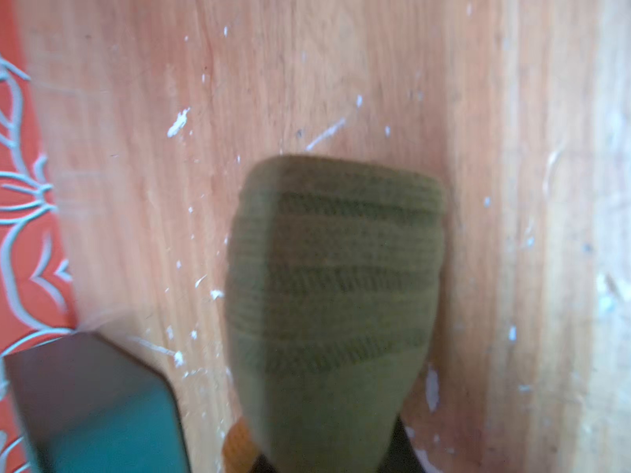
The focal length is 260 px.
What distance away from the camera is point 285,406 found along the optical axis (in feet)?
0.20

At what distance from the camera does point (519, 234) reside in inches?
2.68

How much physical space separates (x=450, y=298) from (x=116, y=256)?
32.6cm

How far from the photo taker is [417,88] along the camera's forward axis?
78mm

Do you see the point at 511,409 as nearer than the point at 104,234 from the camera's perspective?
Yes

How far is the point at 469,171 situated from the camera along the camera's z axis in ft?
0.24

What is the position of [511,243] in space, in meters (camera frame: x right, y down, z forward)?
(0.054, 0.002, 0.070)

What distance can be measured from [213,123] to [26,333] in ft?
1.77

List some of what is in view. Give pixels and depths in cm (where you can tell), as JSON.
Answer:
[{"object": "green divided tray", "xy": [92, 401], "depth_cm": 23.3}, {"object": "olive-green sock", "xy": [333, 287]}]

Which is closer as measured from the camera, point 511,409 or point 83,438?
point 511,409

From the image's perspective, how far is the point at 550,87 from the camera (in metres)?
0.06

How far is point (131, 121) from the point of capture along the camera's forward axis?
0.21 meters

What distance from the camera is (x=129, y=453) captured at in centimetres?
22.0

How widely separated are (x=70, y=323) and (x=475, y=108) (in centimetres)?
64.9

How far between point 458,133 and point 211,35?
13.0 cm

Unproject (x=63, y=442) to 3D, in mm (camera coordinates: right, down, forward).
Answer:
(-170, 131, 197)

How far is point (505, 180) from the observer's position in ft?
0.22

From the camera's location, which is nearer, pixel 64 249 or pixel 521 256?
pixel 521 256
